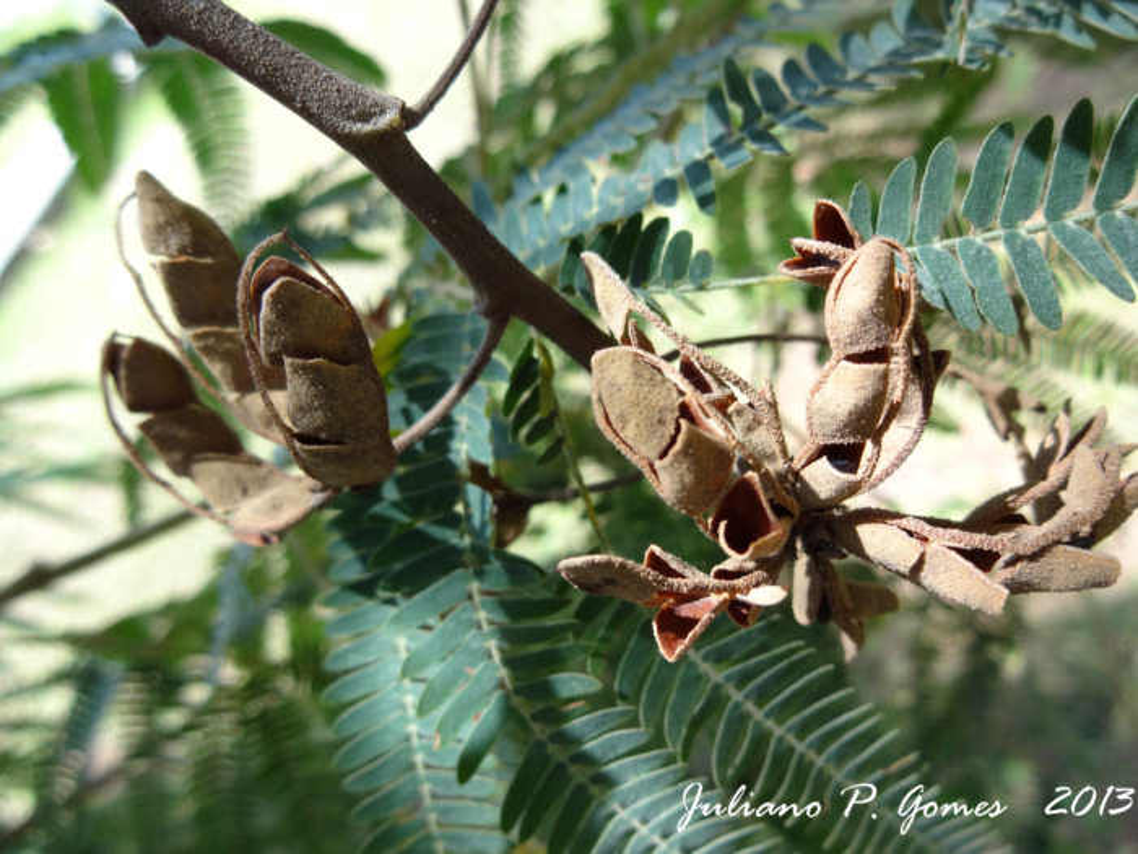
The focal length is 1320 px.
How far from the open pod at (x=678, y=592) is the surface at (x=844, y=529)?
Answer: They're about 16 mm apart.
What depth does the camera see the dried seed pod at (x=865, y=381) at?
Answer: About 103 mm from the camera.
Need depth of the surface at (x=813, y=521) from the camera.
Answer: The surface at (x=813, y=521) sits about 112 mm away.
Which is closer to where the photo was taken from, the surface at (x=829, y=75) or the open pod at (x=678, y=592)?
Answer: The open pod at (x=678, y=592).
